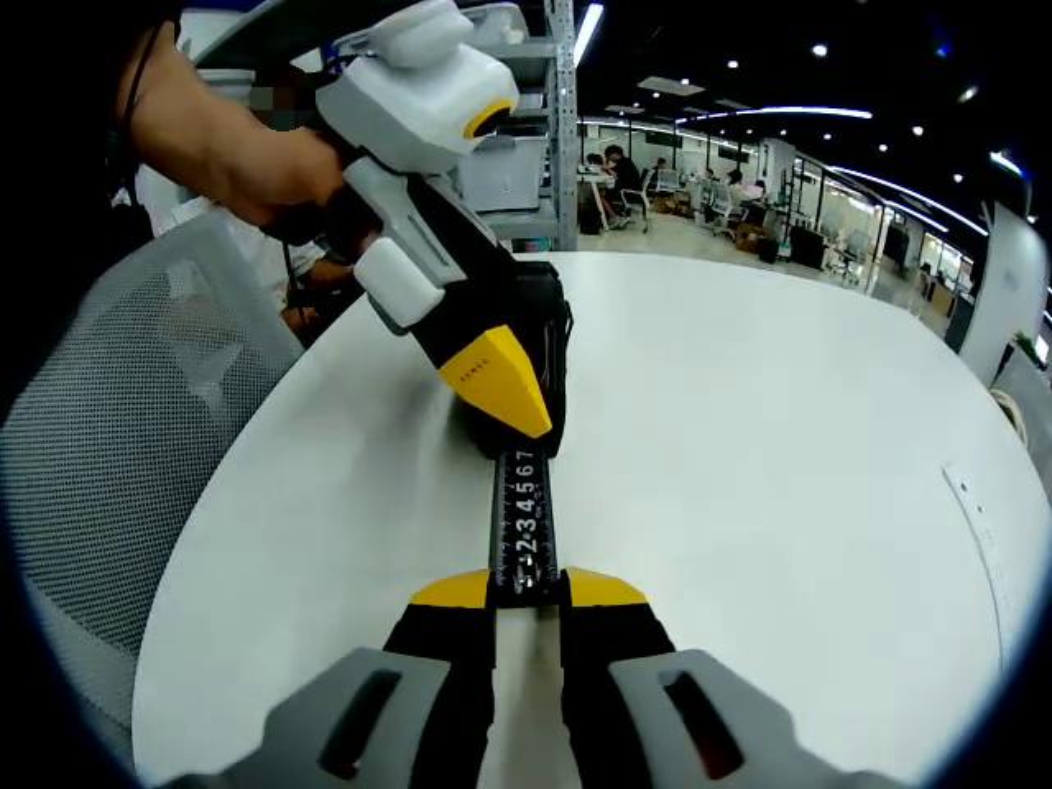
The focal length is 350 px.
[request] What width must the gripper clear to close on the tape measure at column 523, row 566 in millimeters? Roughly is fine.
[reply] 23
[request] Tell me how far into the scene the tape measure at column 523, row 566 sits, measured from the camera. Report lengths in millimeters. Roughly is fine.
[reply] 113
